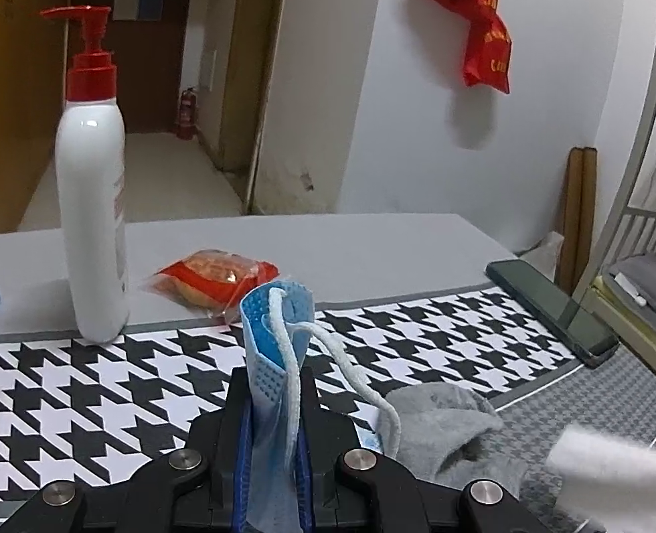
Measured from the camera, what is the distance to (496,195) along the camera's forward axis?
5.709ft

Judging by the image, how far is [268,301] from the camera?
0.362 feet

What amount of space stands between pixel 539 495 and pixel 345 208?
1.273 m

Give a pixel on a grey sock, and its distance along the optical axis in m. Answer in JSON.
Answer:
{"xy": [452, 433], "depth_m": 0.191}

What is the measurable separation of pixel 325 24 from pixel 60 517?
161.4 centimetres

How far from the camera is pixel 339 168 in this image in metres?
1.374

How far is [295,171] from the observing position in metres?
1.679

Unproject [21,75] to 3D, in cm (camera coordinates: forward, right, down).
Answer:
(148.4, -150.4, -99.2)

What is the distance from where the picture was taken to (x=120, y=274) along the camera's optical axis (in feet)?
0.747

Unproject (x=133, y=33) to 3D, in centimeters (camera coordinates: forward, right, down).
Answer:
(280.7, -157.7, -200.9)

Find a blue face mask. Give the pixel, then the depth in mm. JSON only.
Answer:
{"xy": [272, 343], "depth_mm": 106}

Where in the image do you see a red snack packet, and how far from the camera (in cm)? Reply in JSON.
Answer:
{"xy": [211, 279], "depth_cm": 28.2}

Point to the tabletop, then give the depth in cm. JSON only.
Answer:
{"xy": [335, 249], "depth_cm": 40.8}

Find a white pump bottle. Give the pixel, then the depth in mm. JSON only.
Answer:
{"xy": [91, 182], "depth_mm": 180}

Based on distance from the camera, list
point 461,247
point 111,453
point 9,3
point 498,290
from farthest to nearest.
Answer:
point 9,3
point 461,247
point 498,290
point 111,453

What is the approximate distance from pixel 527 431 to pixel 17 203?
2.207 metres

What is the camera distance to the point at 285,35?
65.26 inches

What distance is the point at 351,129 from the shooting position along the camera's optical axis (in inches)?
50.74

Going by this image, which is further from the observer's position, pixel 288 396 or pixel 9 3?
pixel 9 3

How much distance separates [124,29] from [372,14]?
2.748m

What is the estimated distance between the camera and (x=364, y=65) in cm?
118.4

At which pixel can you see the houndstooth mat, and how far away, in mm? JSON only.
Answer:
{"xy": [108, 396], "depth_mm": 199}

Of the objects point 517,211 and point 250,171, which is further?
point 250,171
